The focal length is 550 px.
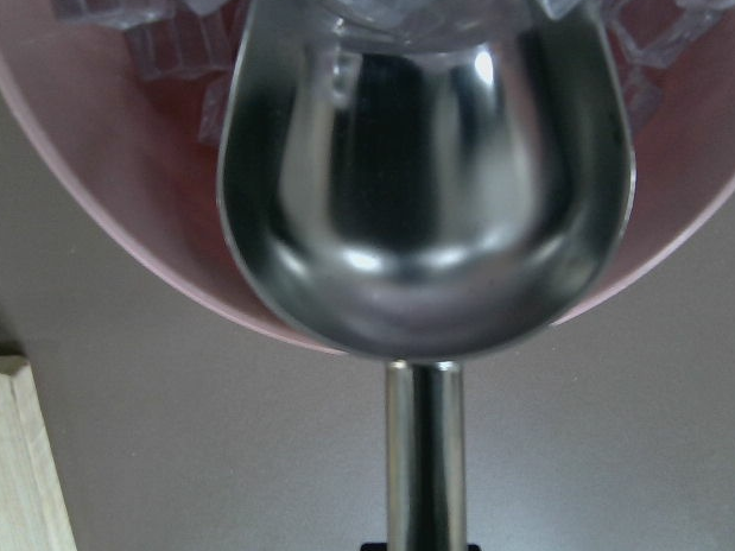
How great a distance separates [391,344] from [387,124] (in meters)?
0.065

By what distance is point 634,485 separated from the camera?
1.020ft

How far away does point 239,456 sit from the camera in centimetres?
26.9

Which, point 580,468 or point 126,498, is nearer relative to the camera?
point 126,498

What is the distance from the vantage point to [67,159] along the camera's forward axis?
0.129 meters

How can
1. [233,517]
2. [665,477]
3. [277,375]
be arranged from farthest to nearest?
[665,477], [233,517], [277,375]

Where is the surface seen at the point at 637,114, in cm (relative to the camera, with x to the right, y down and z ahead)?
(8.9, -5.3, 17.9)

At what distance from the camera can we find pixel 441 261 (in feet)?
0.479

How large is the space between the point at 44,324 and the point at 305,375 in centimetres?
11.3

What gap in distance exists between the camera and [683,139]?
16.3 cm

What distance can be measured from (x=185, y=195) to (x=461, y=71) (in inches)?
3.44

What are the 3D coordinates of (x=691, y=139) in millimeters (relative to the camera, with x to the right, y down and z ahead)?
(96, -40, 161)

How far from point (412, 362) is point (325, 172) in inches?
2.38

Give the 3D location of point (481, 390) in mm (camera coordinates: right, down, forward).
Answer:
(57, 57, 274)

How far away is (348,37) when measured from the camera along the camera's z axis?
0.153 meters

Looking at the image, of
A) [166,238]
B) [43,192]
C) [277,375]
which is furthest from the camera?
[277,375]

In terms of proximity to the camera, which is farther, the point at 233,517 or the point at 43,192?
the point at 233,517

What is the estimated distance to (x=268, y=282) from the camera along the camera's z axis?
0.455ft

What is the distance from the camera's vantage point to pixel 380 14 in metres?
0.148

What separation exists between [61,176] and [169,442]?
0.169m

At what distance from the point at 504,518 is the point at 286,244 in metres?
0.237

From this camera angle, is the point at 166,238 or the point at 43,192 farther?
the point at 43,192

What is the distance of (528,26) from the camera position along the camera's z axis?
151 mm
